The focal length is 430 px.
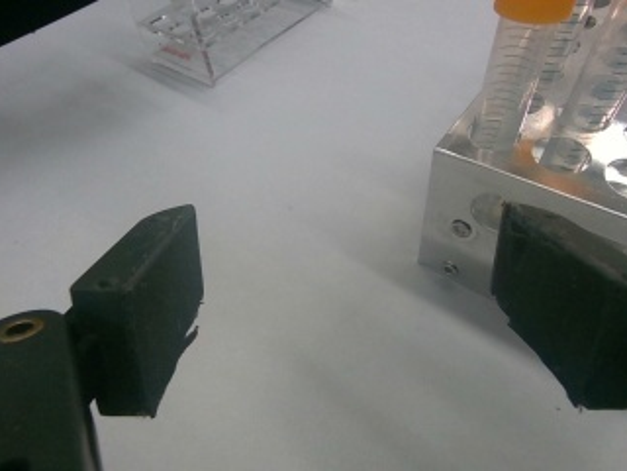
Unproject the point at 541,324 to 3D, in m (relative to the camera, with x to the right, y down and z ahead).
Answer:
(0.046, 0.018, 0.085)

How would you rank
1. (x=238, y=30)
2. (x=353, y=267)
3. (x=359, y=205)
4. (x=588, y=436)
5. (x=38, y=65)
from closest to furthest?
(x=588, y=436), (x=353, y=267), (x=359, y=205), (x=238, y=30), (x=38, y=65)

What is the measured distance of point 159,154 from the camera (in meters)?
0.283

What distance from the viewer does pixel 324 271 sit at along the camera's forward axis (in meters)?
0.213

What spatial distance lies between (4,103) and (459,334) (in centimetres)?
38.0

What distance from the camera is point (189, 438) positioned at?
171 mm

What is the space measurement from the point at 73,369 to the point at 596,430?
0.179 metres

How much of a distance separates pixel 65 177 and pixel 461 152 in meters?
0.249

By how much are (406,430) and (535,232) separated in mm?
109

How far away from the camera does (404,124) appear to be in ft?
0.911

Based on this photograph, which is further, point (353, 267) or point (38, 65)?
point (38, 65)

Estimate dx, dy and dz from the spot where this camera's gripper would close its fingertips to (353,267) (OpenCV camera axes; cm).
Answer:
(1.0, 1.0, 10.1)

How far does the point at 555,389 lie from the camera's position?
0.550 feet

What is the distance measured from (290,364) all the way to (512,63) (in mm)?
141

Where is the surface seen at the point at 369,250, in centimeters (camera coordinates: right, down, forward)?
(2.9, 0.8, 21.8)

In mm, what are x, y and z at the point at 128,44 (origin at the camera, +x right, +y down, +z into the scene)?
(-168, -173, 385)

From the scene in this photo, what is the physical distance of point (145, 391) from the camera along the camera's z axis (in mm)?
72

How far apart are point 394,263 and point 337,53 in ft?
0.669

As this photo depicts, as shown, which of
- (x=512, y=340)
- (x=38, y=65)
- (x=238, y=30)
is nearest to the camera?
(x=512, y=340)

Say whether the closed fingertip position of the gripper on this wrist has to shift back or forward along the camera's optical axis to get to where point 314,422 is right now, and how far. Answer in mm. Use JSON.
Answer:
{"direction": "forward", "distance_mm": 57}

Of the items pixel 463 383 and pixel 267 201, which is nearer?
pixel 463 383

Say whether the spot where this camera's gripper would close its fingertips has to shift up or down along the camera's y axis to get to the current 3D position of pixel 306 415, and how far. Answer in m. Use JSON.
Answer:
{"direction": "down", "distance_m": 0.066}

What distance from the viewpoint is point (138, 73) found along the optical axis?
351 millimetres

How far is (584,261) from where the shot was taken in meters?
0.075

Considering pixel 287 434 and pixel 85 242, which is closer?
pixel 287 434

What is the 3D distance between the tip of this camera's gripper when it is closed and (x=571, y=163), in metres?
0.088

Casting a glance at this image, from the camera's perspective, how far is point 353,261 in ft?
0.706
